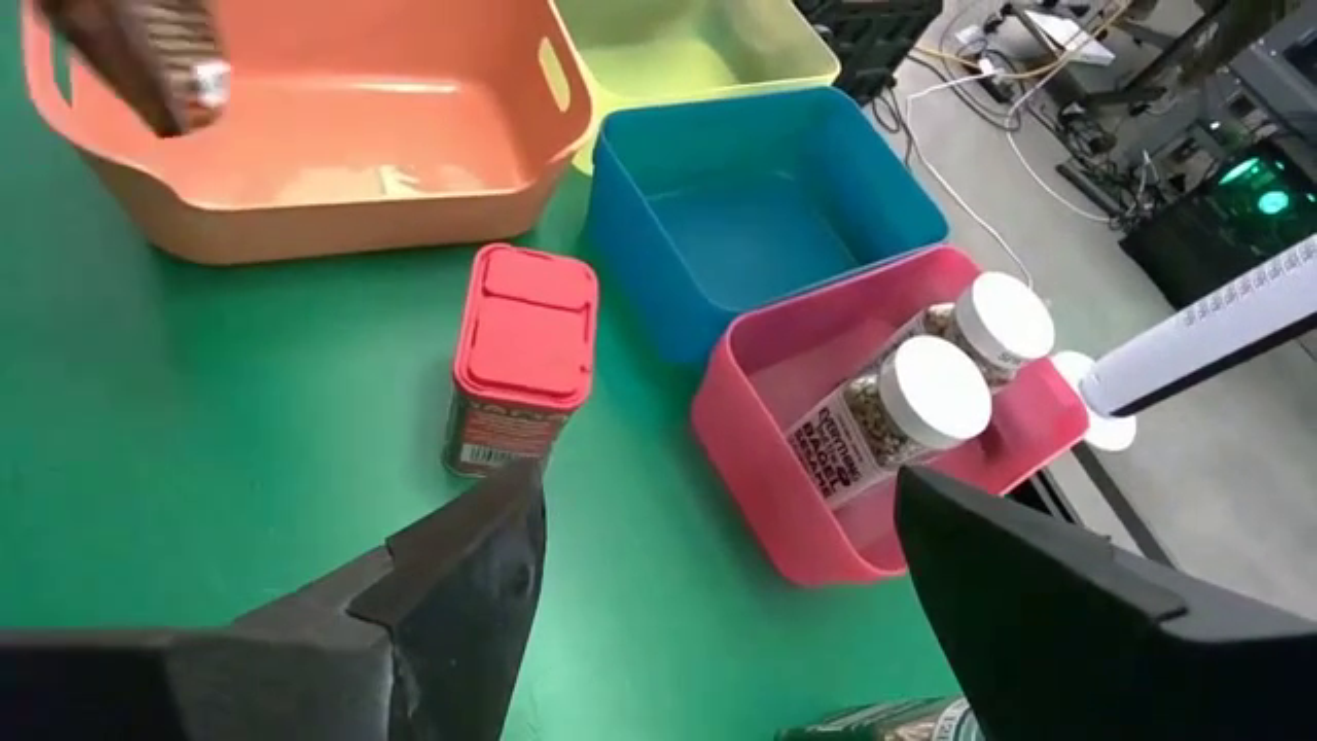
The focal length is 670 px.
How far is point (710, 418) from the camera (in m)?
0.326
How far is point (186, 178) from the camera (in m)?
0.309
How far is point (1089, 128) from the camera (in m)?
2.493
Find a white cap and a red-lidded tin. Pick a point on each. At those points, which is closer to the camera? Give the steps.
White cap: at (935, 392), depth ≈ 25.8 cm
Red-lidded tin: at (523, 359), depth ≈ 23.3 cm
Comparison: 23.3 < 25.8
Closer: red-lidded tin
